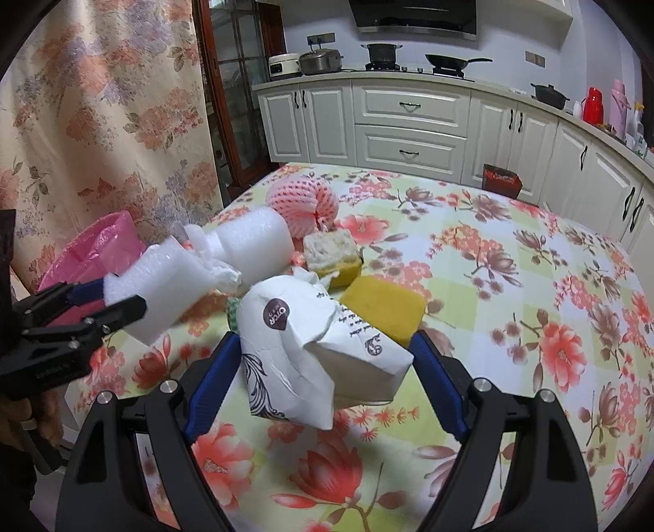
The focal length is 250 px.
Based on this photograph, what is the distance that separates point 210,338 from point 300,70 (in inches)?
78.64

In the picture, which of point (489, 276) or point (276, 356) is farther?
point (489, 276)

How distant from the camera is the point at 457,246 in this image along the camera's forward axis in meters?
0.281

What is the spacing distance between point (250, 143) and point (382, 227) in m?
2.075

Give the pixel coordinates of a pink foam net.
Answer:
(303, 201)

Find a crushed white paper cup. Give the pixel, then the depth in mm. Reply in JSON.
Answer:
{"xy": [311, 348], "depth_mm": 94}

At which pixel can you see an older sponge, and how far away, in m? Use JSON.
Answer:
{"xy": [331, 250], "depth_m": 0.253}

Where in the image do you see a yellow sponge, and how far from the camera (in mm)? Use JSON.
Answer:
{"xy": [384, 307], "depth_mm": 194}

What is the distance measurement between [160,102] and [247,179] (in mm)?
1579

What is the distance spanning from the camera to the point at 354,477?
13.0cm

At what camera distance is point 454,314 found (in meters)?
0.216

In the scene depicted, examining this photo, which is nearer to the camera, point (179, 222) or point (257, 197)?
point (257, 197)

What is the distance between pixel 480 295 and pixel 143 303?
301mm

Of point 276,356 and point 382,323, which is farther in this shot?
point 382,323

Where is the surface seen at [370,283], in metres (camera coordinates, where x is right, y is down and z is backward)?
(0.038, 0.012, -0.213)

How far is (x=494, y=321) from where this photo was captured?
20.2cm

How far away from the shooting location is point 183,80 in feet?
1.410

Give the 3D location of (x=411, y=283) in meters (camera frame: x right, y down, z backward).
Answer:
(0.089, 0.014, -0.249)

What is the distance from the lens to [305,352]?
9.3 centimetres

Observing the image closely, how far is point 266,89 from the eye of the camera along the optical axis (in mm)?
1479

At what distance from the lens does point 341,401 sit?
108 mm

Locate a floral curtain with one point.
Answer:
(102,123)
